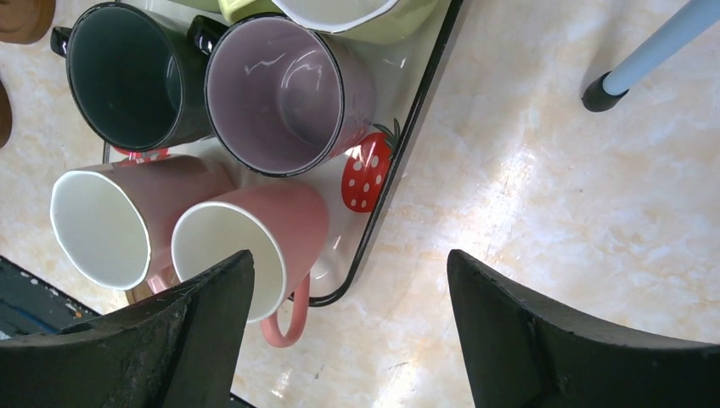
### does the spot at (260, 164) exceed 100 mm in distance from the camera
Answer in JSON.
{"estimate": true}

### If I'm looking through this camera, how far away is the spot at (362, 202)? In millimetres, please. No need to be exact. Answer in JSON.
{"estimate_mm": 299}

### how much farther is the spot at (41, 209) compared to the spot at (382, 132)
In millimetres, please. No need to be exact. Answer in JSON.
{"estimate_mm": 139}

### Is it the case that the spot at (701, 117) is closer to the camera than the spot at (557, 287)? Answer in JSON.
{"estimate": true}

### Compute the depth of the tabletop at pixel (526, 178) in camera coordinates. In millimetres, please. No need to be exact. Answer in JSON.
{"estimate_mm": 263}

